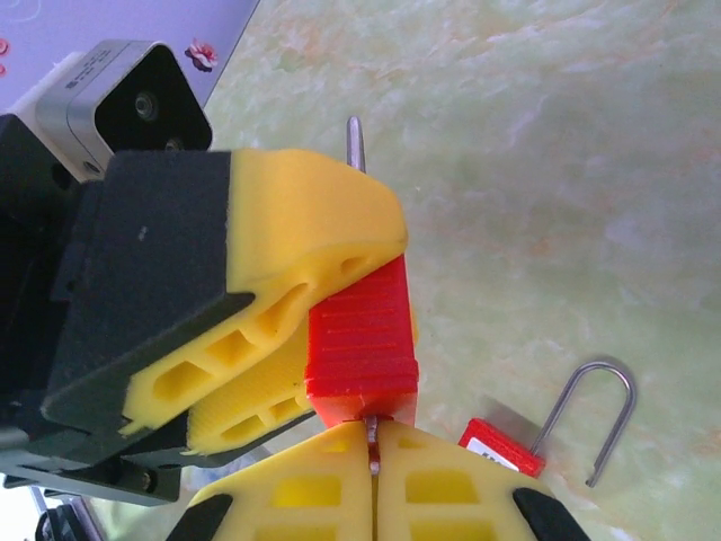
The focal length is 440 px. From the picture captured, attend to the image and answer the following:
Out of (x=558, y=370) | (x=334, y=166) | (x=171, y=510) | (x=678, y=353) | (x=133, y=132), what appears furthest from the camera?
(x=171, y=510)

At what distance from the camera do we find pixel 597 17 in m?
0.281

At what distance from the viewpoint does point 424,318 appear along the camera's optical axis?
0.933ft

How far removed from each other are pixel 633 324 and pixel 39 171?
0.247 metres

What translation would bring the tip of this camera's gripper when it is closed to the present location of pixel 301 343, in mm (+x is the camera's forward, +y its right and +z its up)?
(10, -16, 20)

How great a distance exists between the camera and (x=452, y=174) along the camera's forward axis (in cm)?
30.6

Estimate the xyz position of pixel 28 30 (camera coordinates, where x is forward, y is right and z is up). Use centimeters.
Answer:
(46.5, -35.8, 25.7)

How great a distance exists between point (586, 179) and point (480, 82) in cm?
11.3

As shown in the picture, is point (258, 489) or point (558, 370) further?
point (558, 370)

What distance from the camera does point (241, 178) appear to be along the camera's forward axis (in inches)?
2.99

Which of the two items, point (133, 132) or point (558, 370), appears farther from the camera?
point (558, 370)

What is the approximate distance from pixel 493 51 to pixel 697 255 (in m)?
0.197

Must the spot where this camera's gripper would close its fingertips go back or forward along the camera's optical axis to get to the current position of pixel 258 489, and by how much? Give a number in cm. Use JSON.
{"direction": "back", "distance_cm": 2.8}

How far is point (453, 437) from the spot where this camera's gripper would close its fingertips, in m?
0.176

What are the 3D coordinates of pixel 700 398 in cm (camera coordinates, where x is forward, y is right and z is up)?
(19.7, 15.3, -5.8)

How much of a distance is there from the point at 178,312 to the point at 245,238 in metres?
0.016

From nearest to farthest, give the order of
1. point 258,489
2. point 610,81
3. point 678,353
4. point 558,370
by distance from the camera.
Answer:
1. point 258,489
2. point 678,353
3. point 558,370
4. point 610,81

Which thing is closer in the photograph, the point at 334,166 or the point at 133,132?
the point at 334,166

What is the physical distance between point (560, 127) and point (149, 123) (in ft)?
0.780

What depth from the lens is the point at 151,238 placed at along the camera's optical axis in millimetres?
73

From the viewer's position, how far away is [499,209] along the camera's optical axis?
0.278 metres

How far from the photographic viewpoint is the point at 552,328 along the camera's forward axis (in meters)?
0.240

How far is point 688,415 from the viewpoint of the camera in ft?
0.647

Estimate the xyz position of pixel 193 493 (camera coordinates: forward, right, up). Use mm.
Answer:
(346, -135, -176)

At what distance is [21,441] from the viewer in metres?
0.072

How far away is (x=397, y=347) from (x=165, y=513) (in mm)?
372

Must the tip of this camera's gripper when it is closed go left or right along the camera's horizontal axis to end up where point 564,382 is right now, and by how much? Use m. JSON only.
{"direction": "right", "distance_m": 0.104}
